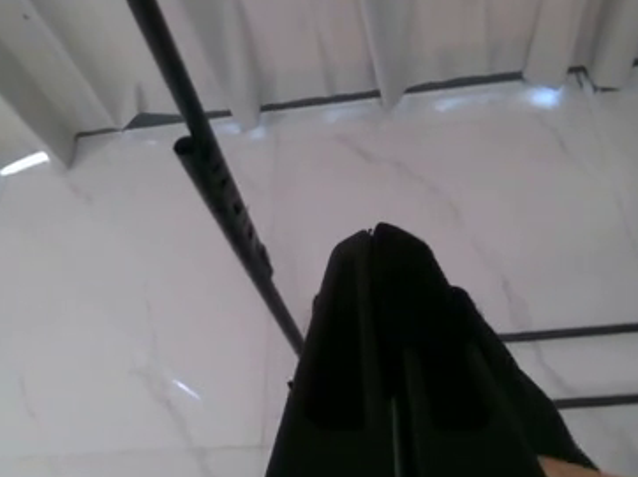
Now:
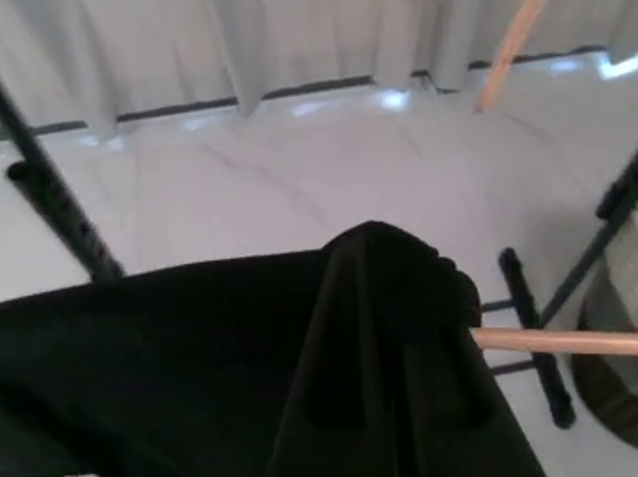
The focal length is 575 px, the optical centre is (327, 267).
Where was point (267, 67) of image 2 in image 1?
[412, 61]
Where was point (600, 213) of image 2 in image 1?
out of view
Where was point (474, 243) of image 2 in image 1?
[627, 256]
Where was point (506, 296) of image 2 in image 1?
out of view
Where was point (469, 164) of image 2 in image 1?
[627, 170]
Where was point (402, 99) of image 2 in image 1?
[554, 97]
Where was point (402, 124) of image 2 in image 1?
[552, 123]
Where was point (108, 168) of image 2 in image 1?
[249, 156]
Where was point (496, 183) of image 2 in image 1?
out of view
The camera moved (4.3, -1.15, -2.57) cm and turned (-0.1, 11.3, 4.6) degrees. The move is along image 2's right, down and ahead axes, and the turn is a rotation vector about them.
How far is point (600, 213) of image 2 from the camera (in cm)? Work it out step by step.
Same point in image 1: out of view, so can't triangulate
Depth ≈ 86.3 cm
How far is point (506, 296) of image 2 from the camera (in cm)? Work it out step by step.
Same point in image 1: out of view, so can't triangulate
Depth ≈ 128.0 cm
